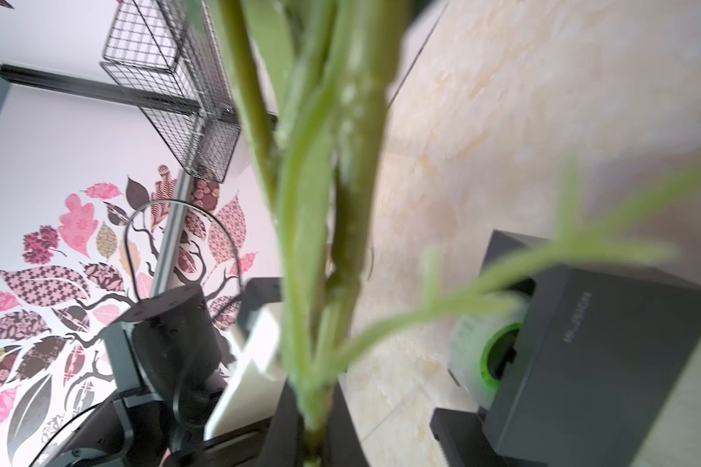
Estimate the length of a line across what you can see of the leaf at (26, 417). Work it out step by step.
Real size: about 6.2 cm
Opposite edges: (14, 412), (42, 424)
Apparent size = sqrt((42 - 14)^2 + (424 - 412)^2) = 30 px
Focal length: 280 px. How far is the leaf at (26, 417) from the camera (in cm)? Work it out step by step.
Depth = focal length * real size / apparent size = 280 * 6.2 / 30 = 57.9 cm
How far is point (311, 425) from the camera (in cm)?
6.9
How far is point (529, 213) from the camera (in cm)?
19.3
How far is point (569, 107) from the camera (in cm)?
17.6
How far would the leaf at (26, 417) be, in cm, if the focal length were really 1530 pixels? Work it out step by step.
Depth = focal length * real size / apparent size = 1530 * 6.2 / 30 = 316.2 cm
